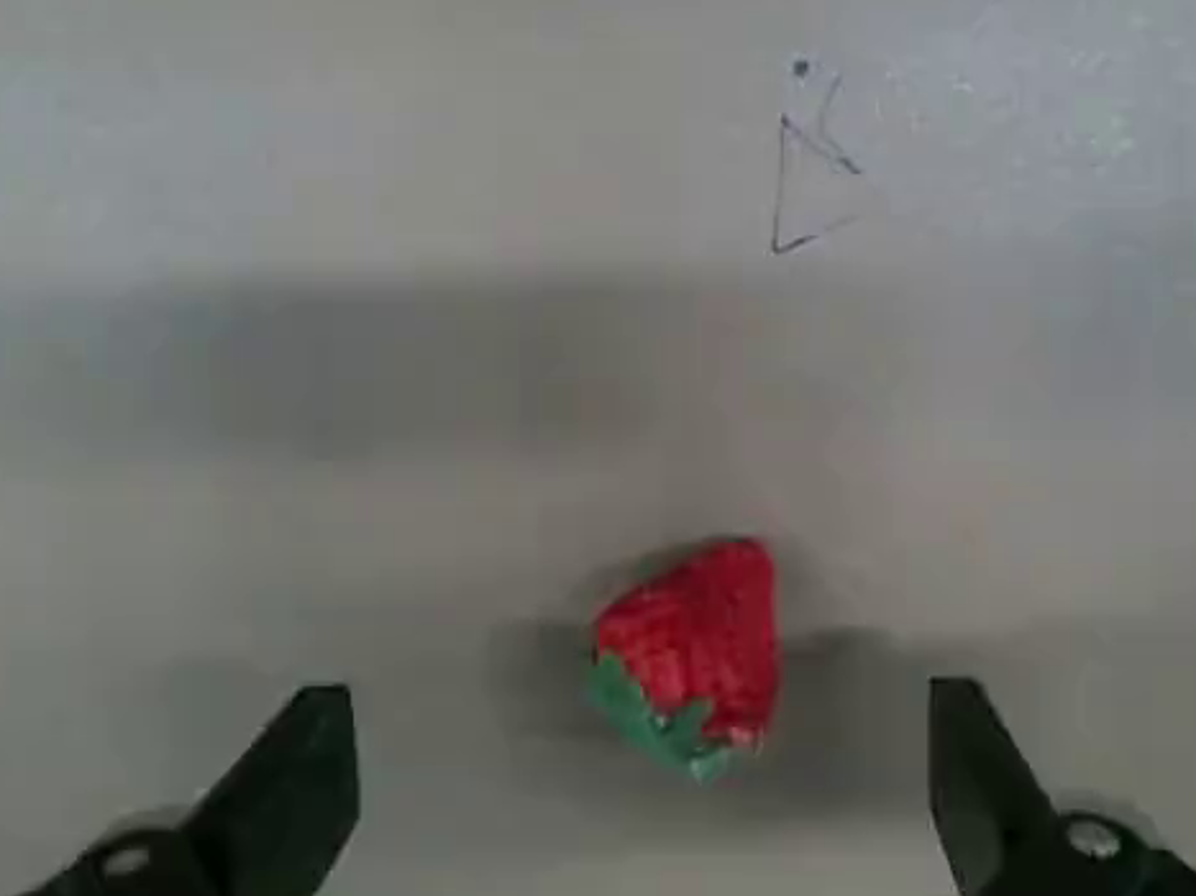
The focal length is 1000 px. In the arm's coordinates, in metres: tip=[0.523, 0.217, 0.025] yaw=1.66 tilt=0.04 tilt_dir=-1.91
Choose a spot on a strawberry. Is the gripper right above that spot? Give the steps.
Strawberry: pixel (690, 659)
Spot straight below the gripper: (650, 689)
Error right in the image ≈ 0.007 m
Error up in the image ≈ 0.006 m
Image right, in the arm's axes = (cos(yaw), sin(yaw)) = (cos(1.66), sin(1.66)) = (-0.089, 0.996)
Image up, in the arm's axes = (-sin(yaw), cos(yaw)) = (-0.996, -0.089)
Move = error right · image right + error up · image up = 0.007 · (-0.089, 0.996) + 0.006 · (-0.996, -0.089) = (-0.007, 0.006) m
Target = tip + move = (0.523, 0.217) + (-0.007, 0.006) = (0.516, 0.223) m
Distance to move = √((-0.007)² + 0.006²) = 0.009 m
Lined up (within 0.02 m)? 0.009 < 0.02, so yes
